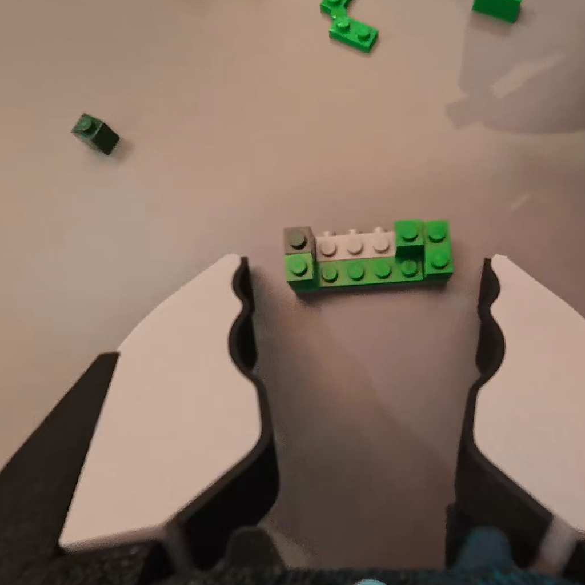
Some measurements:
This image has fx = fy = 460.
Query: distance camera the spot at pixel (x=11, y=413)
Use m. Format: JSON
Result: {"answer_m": 0.155}
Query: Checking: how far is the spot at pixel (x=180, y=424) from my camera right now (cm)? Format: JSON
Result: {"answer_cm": 7.9}
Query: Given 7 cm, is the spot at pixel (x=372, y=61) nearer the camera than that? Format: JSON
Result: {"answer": false}
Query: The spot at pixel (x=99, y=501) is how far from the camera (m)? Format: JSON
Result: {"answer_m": 0.069}
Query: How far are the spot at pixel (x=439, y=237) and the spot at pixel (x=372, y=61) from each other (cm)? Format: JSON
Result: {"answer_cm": 7.4}
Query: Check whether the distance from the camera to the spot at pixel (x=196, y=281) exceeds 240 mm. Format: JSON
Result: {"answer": false}
